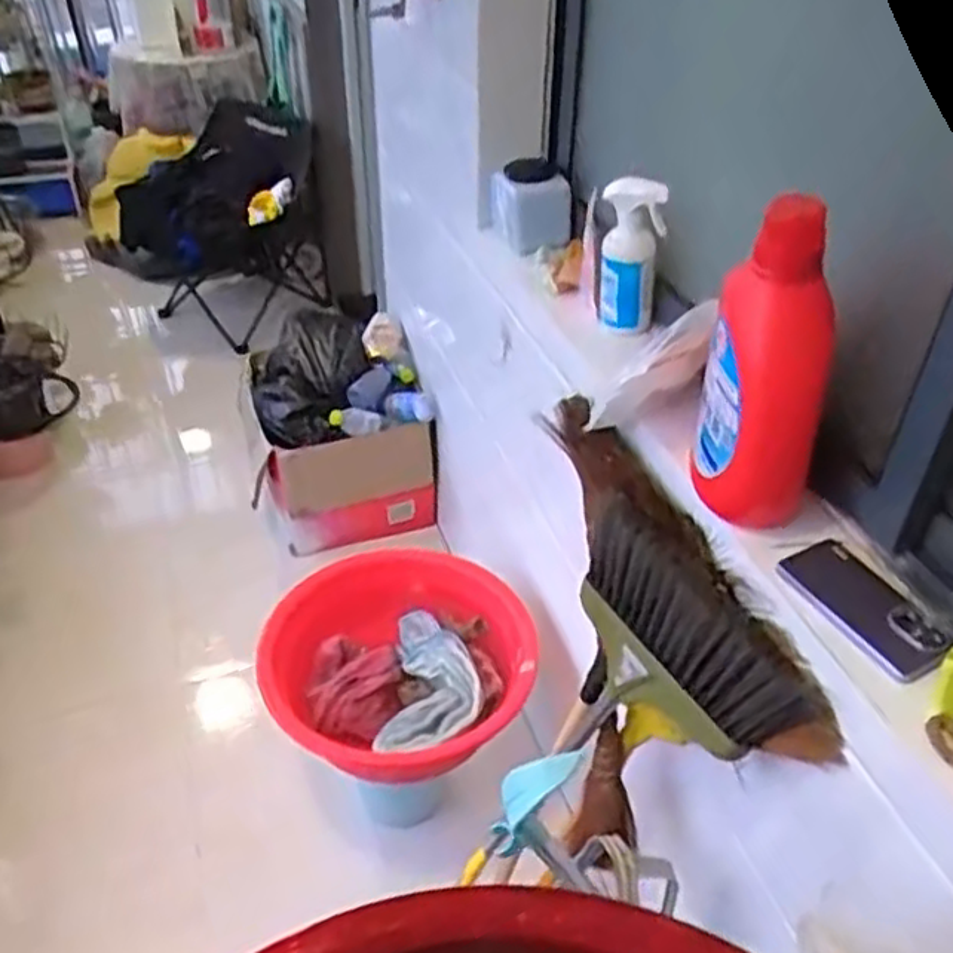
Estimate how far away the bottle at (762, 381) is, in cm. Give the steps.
Edge pixels: (804, 194), (737, 525)
True span ≈ 33.2 cm
Span in the image = √((804 - 737)² + (525 - 194)²) = 338 px
Focal length ≈ 890 px
Distance = focal length × true span / span in the image = 890 × 33.2 / 338 = 87.4 cm
